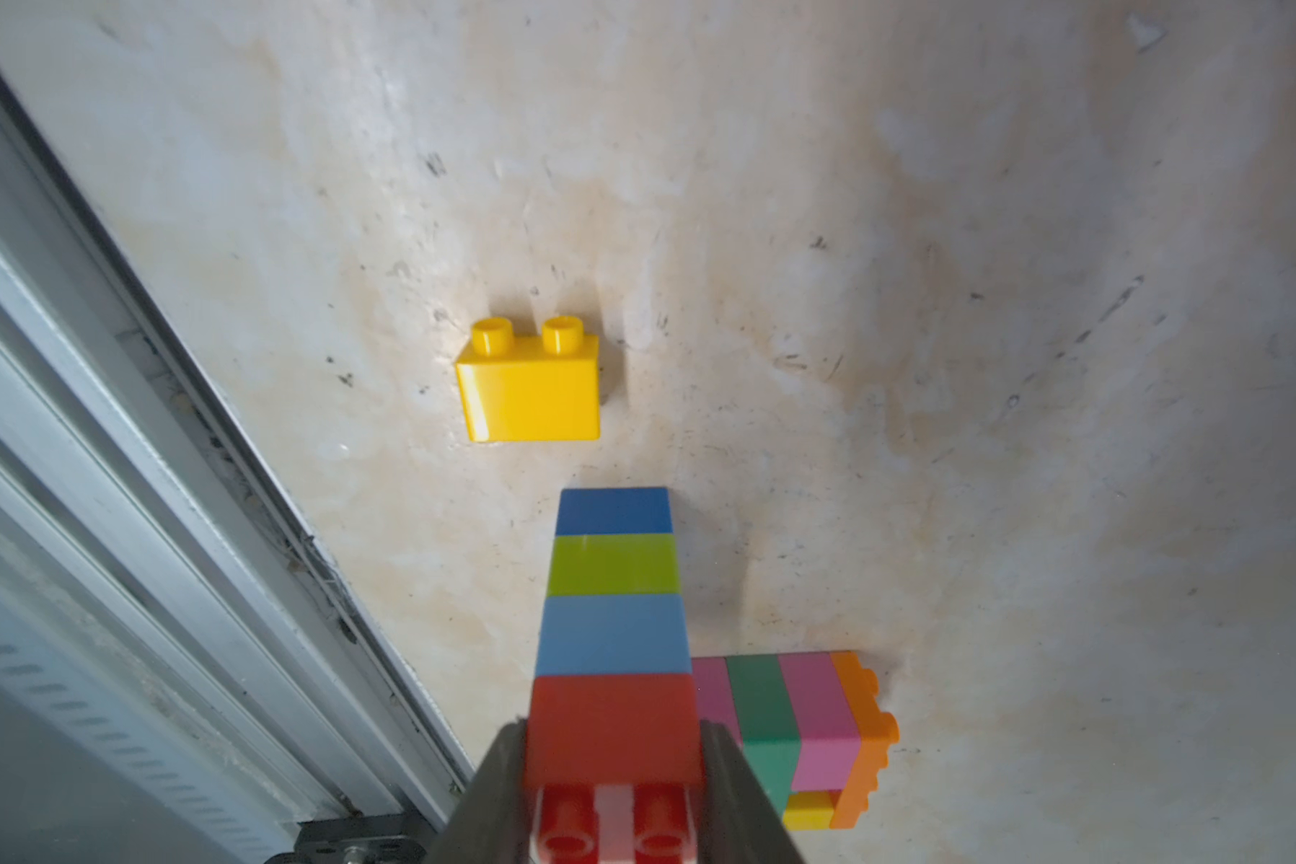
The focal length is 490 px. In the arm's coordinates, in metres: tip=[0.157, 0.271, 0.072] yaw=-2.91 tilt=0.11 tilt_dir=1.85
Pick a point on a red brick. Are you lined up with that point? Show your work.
Red brick: at (614, 718)
Spot straight below the gripper: (621, 735)
Offset right in the picture ~ -0.001 m
Offset up in the picture ~ 0.009 m
Picture right, in the arm's axes = (cos(yaw), sin(yaw)) = (cos(-2.91), sin(-2.91)) = (-0.973, -0.230)
Picture up, in the arm's axes = (-sin(yaw), cos(yaw)) = (0.230, -0.973)
Move = offset right * picture right + offset up * picture up = -0.001 * (-0.973, -0.230) + 0.009 * (0.230, -0.973) = (0.003, -0.009) m
Target = tip + move = (0.157, 0.271) + (0.003, -0.009) = (0.160, 0.262) m
Length of the move = sqrt(0.003**2 + (-0.009)**2) = 0.009 m
Lined up (within 0.02 m)? 0.009 < 0.02, so yes
